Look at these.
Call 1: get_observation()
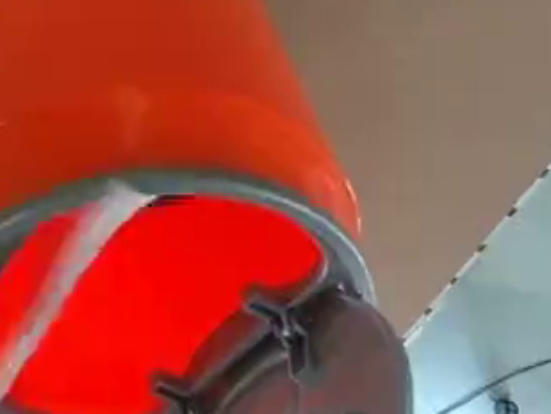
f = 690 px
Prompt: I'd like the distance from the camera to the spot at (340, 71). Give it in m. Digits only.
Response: 0.431

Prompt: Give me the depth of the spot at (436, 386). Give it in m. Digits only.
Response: 2.186

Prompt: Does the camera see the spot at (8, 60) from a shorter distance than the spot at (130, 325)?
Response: Yes

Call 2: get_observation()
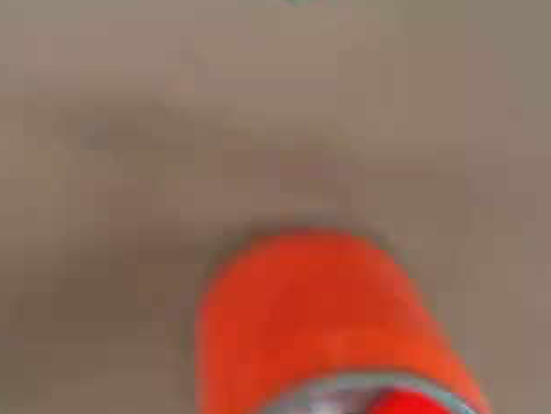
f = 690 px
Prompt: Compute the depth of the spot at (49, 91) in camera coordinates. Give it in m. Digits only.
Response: 0.504

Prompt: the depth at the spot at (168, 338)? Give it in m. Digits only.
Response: 0.576

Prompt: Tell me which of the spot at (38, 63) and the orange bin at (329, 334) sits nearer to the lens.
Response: orange bin at (329, 334)

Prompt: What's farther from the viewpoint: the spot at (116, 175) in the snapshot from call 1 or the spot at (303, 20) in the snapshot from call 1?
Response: spot at (303, 20) in the snapshot from call 1

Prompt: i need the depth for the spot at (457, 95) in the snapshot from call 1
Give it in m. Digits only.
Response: 0.465

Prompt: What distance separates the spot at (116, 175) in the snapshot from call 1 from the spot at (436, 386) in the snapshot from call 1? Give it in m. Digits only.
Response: 2.139

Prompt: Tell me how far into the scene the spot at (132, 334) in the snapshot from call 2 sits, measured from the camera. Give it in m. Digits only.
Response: 0.572

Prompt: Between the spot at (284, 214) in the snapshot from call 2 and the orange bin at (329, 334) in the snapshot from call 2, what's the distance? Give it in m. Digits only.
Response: 0.167

